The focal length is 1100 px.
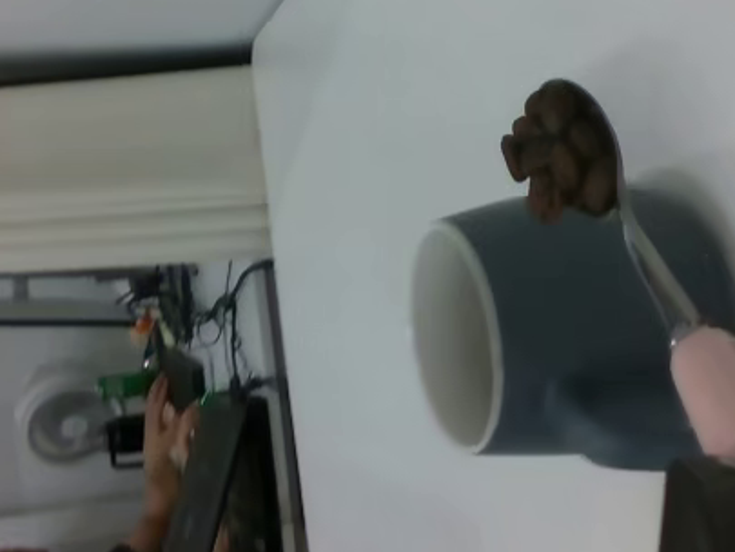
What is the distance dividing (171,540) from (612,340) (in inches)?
53.24

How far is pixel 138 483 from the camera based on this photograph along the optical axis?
2968 mm

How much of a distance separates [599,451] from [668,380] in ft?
0.12

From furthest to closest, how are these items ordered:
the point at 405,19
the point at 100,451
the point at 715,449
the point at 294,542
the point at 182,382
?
the point at 100,451 → the point at 182,382 → the point at 294,542 → the point at 405,19 → the point at 715,449

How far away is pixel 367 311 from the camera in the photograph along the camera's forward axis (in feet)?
2.38

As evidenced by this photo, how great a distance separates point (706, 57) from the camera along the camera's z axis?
0.36 meters

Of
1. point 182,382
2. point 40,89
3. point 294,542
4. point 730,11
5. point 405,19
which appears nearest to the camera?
point 730,11

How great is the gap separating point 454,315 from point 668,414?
0.09 meters

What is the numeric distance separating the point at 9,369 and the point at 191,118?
206.7 cm

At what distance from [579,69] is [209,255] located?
596mm

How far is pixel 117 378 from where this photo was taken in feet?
7.81

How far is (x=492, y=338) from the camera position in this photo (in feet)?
1.08

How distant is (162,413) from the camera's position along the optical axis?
2035 mm

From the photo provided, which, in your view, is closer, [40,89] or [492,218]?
[492,218]

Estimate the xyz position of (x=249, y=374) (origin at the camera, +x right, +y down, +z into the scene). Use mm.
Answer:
(-156, 131, 1464)

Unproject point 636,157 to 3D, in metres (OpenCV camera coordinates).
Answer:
(0.099, -0.044, 0.407)

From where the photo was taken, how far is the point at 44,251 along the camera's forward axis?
0.93 metres

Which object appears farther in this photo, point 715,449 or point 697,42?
point 697,42

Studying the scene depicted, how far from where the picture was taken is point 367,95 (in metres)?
0.68

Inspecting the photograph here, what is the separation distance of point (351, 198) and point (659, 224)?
38.9 cm

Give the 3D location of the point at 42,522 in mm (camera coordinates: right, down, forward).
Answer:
(-849, 643, 2918)

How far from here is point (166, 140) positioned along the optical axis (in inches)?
36.72

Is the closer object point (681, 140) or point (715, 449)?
point (715, 449)
